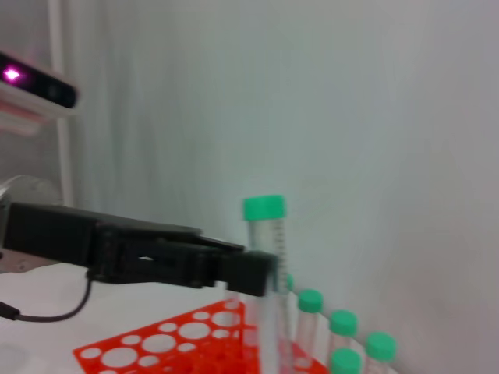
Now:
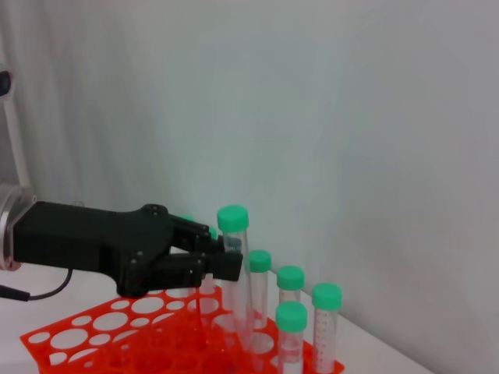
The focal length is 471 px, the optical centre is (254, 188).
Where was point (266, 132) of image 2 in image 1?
[315, 168]
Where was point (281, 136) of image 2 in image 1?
[331, 174]
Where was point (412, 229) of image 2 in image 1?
[459, 281]
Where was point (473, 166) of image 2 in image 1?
out of view
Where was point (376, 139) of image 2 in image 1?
[429, 187]
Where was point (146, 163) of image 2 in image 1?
[191, 183]
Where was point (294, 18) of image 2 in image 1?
[355, 62]
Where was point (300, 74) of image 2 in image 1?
[356, 116]
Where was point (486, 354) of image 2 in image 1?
out of view
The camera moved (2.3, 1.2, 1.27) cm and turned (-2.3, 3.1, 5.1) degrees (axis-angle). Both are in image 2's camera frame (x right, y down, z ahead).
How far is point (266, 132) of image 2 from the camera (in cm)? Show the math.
In image 1: (315, 168)
Lens distortion: small
With the camera's turn undone = (315, 168) rotated by (2.3, -3.1, -5.1) degrees = (287, 145)
Shift in x = 287 - 266 = 21 px
Pixels from centre = 287 - 254 = 33 px
Depth = (focal length * move right - pixels from centre * move ahead) / shift = (471 * 2.3 - 33 * 1.27) / 21 = (1083.3 - 41.91) / 21 = 1041.39 / 21 = 49.6 cm
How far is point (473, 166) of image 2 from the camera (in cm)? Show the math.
In image 1: out of view, so can't triangulate
Estimated depth ~ 34.0 cm
